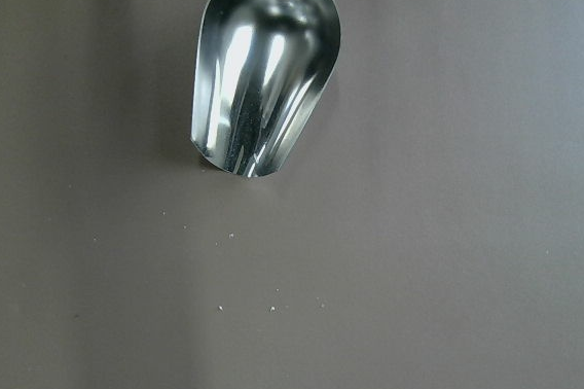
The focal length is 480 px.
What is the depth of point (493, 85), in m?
0.374
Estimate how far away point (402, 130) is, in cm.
36.9
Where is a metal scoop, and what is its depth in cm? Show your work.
Position in the image: (270, 26)
Endpoints: (198, 57), (329, 76)
Size in the image = sqrt((329 - 198)^2 + (76 - 57)^2) = 132 px
Physical size: about 9.1 cm
Depth = focal length * physical size / size in the image = 480 * 9.1 / 132 = 33.1 cm
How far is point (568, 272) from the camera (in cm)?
37.7
